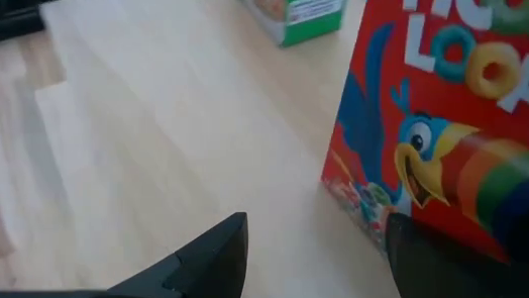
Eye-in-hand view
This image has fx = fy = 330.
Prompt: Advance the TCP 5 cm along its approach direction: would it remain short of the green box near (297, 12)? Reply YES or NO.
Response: YES

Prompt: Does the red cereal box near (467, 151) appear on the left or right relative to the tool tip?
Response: right

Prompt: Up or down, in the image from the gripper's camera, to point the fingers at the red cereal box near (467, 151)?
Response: up

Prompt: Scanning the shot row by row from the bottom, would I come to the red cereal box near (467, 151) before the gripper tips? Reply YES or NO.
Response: NO

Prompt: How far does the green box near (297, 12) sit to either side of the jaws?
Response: left: 0.6 cm

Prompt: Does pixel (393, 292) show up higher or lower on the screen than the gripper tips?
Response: lower

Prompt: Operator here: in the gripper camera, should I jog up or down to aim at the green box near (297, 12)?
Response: up

